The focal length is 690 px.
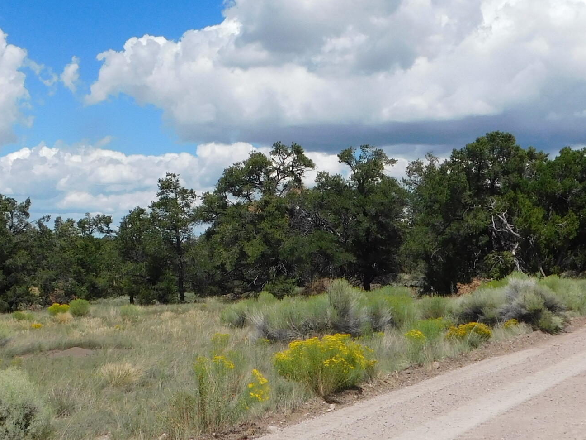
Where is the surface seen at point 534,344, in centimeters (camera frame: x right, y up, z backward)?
(476, -248, -1398)

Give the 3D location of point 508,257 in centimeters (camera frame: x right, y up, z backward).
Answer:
(970, -175, -3180)

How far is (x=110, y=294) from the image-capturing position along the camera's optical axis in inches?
1636

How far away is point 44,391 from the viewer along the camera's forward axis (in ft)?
35.0

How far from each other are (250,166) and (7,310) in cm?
1661

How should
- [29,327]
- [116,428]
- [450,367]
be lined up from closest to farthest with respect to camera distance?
[116,428] < [450,367] < [29,327]

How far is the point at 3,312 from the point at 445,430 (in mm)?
36312

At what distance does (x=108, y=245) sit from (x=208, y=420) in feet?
118

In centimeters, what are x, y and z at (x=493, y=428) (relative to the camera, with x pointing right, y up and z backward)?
(217, -227, -762)

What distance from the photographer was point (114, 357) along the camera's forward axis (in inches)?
638

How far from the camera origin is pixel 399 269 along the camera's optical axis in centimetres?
3734

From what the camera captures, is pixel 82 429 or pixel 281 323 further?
pixel 281 323

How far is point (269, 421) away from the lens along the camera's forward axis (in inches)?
331

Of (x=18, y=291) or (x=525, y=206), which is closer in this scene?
(x=525, y=206)

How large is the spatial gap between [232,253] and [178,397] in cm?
2675

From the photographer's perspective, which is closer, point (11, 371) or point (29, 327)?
point (11, 371)

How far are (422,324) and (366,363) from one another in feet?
17.2

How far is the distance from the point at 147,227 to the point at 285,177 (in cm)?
875

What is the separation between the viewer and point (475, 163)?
33647 mm

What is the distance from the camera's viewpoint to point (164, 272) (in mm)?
40240

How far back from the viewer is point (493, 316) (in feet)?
53.8

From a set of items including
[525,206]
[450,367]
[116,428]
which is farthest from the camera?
[525,206]

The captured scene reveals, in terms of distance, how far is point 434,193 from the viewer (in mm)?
33177
